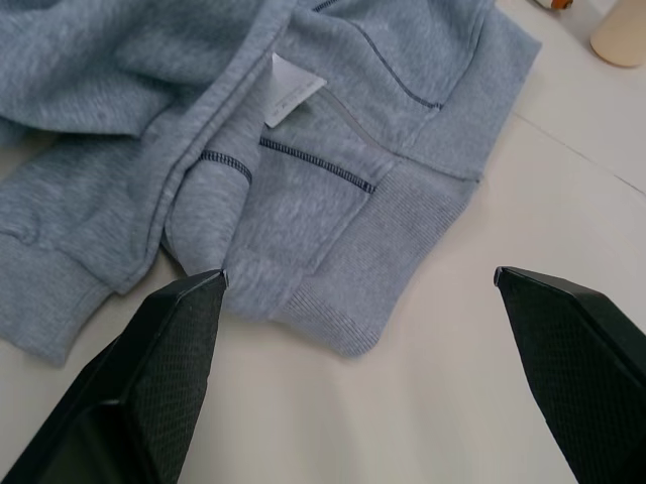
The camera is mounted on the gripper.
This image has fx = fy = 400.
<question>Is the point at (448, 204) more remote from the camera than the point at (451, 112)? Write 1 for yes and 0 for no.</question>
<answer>0</answer>
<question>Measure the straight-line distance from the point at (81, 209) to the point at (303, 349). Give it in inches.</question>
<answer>around 4.4 inches</answer>
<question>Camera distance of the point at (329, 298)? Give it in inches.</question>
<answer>around 6.8 inches</answer>
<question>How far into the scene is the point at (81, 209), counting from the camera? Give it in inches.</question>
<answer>around 6.4 inches</answer>
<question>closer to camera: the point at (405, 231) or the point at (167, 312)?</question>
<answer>the point at (167, 312)</answer>
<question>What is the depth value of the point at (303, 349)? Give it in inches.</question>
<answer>around 7.1 inches</answer>
